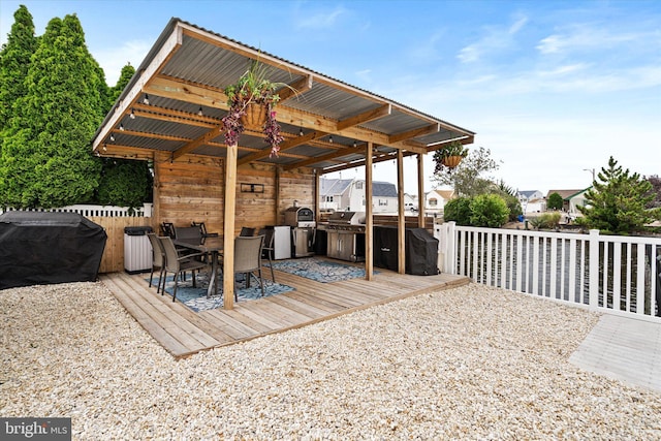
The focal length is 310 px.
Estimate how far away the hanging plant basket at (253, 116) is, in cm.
319.3
